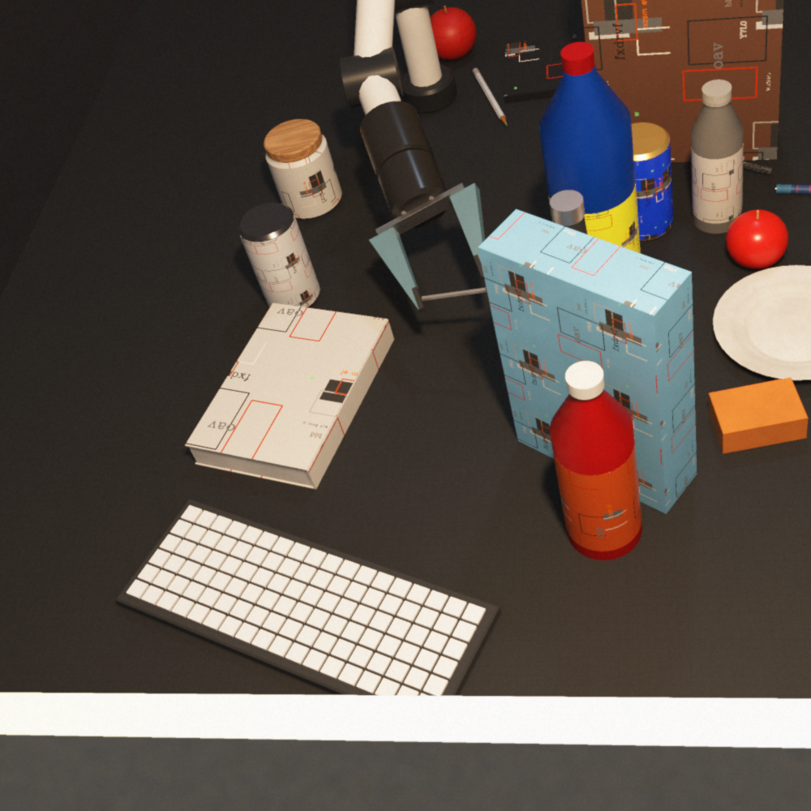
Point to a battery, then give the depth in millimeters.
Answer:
(793,189), 1315 millimeters

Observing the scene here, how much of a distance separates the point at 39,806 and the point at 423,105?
117.7cm

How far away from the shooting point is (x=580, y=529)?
102.8 centimetres

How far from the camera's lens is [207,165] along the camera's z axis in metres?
1.60

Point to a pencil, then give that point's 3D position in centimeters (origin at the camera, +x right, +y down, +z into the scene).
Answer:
(489,95), at (11.4, -42.2, 156.1)

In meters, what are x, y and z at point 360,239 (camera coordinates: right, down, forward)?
(-0.056, -0.207, 1.428)

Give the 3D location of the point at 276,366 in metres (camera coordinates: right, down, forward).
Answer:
(-0.141, -0.042, 1.261)

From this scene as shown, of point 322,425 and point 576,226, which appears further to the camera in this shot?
point 322,425

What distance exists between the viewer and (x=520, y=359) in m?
1.05

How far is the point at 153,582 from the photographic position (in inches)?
44.12

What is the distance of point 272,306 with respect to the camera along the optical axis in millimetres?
1329

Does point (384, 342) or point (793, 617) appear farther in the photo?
point (384, 342)

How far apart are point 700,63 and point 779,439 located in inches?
18.21

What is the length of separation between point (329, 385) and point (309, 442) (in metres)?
0.08

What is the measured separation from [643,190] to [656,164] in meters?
0.03

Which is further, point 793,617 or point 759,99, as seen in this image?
point 759,99

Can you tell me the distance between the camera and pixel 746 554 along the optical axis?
40.44 inches

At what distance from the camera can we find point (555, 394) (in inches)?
41.53

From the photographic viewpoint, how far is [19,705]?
522 millimetres
